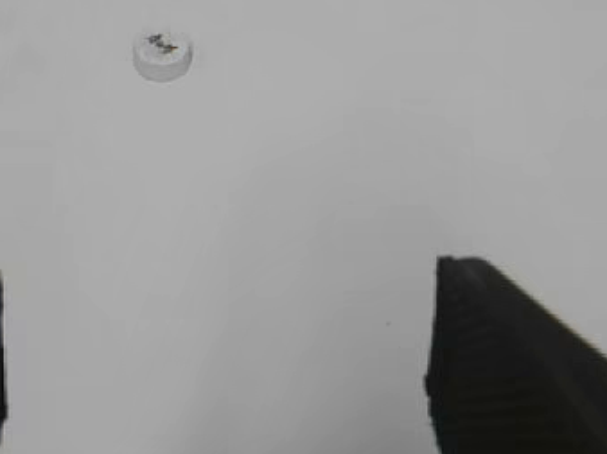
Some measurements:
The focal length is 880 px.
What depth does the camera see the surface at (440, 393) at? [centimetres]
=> 12.1 cm
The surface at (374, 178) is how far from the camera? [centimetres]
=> 42.5 cm
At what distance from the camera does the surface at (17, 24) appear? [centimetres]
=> 44.9 cm
